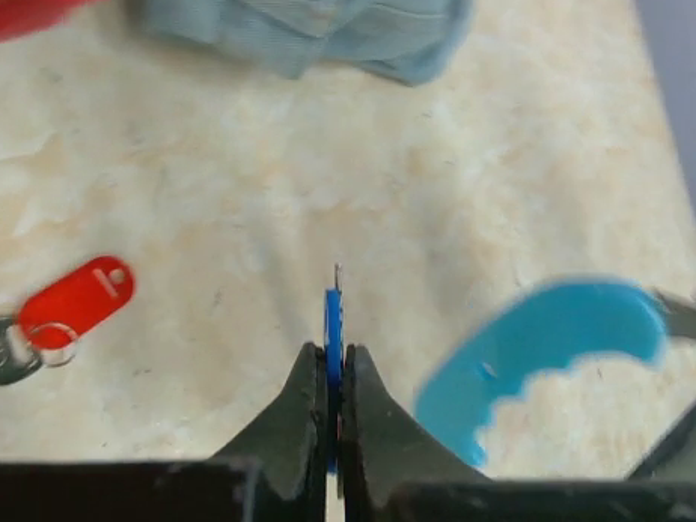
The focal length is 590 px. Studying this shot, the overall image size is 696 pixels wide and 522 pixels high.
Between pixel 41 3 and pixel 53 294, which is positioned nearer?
pixel 41 3

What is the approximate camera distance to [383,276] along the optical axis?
1.093 feet

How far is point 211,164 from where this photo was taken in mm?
276

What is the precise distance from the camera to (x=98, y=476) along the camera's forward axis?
0.113 feet

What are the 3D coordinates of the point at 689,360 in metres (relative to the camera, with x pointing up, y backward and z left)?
(-0.098, -0.576, -0.335)

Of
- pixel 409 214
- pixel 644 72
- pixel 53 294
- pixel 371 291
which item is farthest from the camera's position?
pixel 644 72

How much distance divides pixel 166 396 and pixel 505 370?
0.137 metres

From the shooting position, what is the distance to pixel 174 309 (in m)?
0.251

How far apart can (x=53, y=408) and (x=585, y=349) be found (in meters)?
0.190

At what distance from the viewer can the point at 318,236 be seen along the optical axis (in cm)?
30.9

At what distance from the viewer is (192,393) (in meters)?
0.249

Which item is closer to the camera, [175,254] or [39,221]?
[39,221]

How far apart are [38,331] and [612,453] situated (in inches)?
16.61

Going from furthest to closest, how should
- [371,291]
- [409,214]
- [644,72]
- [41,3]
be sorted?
[644,72]
[409,214]
[371,291]
[41,3]

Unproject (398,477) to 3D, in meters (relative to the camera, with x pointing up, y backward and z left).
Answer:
(-0.028, -0.074, -0.006)

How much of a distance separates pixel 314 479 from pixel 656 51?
76.8 cm

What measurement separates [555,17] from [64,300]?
0.473 m

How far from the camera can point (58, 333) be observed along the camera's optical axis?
0.217m

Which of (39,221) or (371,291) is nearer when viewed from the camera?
(39,221)

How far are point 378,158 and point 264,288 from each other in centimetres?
11.4

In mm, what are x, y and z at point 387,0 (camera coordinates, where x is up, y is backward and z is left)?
(130, -299, -20)

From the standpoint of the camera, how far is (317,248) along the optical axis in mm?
307

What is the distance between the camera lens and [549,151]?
0.473m
